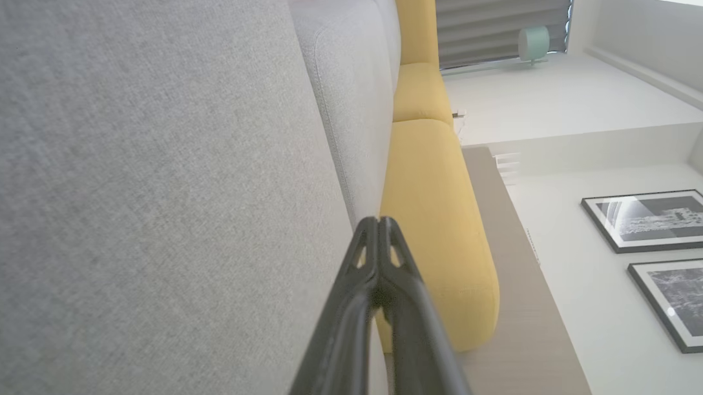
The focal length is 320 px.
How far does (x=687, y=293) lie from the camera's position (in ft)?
3.601

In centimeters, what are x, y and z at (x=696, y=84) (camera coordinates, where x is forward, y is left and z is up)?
(189.3, -237.9, 78.3)

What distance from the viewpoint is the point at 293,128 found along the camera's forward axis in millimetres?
315

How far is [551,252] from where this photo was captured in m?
1.462

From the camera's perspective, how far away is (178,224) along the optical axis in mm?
170

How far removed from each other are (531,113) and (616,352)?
1625 mm

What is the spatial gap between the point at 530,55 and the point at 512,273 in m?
2.605

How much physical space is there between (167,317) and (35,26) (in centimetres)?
13.2

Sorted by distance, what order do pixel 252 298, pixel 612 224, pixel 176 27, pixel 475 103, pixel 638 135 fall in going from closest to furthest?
pixel 176 27, pixel 252 298, pixel 612 224, pixel 638 135, pixel 475 103

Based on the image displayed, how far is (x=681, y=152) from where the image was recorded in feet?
5.728

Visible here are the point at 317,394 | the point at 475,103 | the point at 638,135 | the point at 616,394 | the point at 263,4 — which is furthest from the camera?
the point at 475,103

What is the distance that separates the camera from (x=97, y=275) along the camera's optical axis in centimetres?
13.1

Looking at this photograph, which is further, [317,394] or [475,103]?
[475,103]

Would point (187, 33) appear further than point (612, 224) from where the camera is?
No

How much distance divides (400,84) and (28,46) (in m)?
2.202

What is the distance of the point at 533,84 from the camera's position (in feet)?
8.527

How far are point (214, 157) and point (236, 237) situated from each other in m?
0.053

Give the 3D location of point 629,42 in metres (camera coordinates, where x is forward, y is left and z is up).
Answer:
(2.545, -2.474, 1.395)

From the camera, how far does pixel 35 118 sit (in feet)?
0.375

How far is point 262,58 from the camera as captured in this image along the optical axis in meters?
0.270

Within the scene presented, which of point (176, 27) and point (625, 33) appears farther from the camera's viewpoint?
point (625, 33)

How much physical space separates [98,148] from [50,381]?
89mm

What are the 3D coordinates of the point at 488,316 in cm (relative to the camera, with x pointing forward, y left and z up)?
(80.4, -36.4, -31.7)
